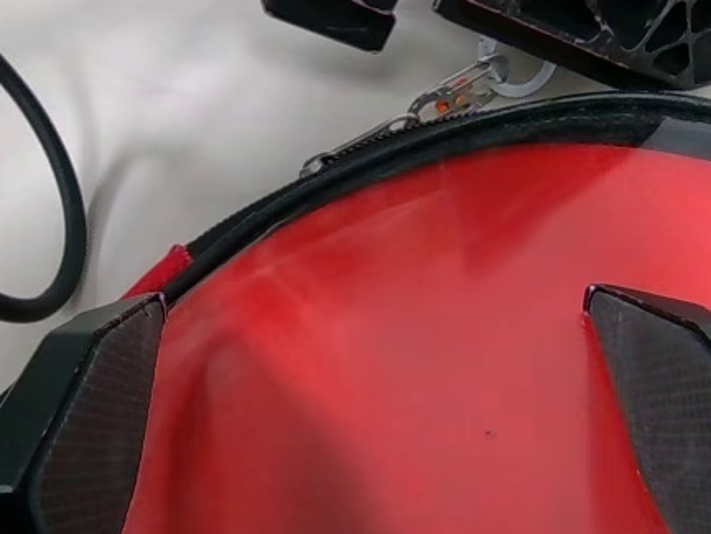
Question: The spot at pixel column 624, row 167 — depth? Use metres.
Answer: about 0.12 metres

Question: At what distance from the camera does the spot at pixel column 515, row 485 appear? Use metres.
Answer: about 0.10 metres

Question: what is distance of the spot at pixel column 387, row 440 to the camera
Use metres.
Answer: about 0.10 metres

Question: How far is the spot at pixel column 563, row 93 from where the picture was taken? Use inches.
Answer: about 6 inches

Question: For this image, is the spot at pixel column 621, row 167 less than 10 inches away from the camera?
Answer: yes

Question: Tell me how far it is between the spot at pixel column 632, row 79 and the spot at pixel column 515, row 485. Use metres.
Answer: about 0.09 metres

